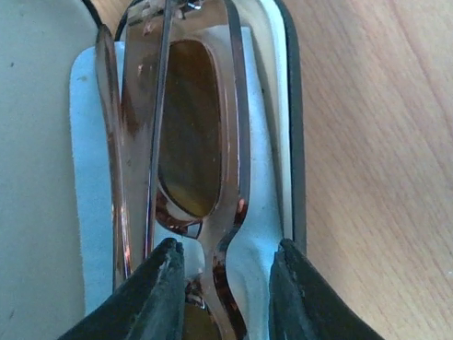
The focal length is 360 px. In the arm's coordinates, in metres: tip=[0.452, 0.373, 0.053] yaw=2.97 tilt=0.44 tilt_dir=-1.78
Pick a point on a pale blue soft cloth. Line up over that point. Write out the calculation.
Pale blue soft cloth: pixel (253, 246)
Spot straight below the gripper: (229, 251)
Offset right in the picture ≈ 0.007 m
Offset up in the picture ≈ 0.002 m
Picture right, in the arm's axes = (cos(yaw), sin(yaw)) = (cos(2.97), sin(2.97)) = (-0.985, 0.171)
Picture up, in the arm's axes = (-sin(yaw), cos(yaw)) = (-0.171, -0.985)
Move = offset right · picture right + offset up · picture up = 0.007 · (-0.985, 0.171) + 0.002 · (-0.171, -0.985) = (-0.007, -0.001) m
Target = tip + move = (0.452, 0.373) + (-0.007, -0.001) = (0.445, 0.372) m
Distance to move = √((-0.007)² + (-0.001)²) = 0.007 m
Lined up to begin with (within 0.02 m)? 0.007 < 0.02, so yes
